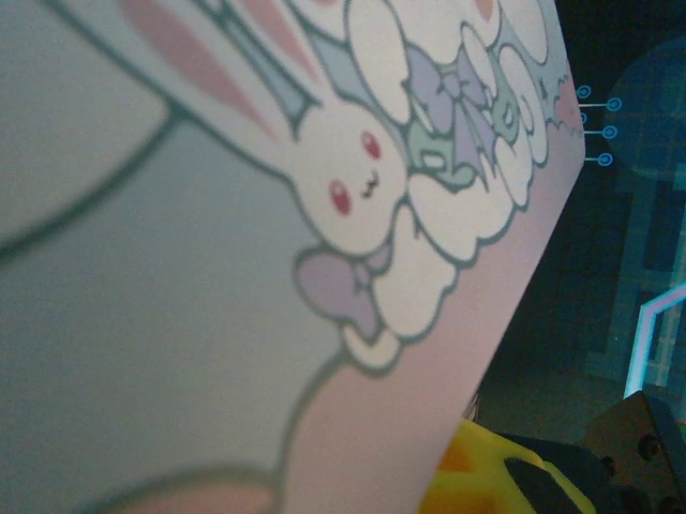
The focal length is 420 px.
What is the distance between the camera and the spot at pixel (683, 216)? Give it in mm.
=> about 535 millimetres
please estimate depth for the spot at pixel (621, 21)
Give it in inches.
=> about 21.7 inches
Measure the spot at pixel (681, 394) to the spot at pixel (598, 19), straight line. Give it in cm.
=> about 51.9 centimetres
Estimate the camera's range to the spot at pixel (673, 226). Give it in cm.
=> about 54.1 centimetres
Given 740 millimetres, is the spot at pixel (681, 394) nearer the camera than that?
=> yes
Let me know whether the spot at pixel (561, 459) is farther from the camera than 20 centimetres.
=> no
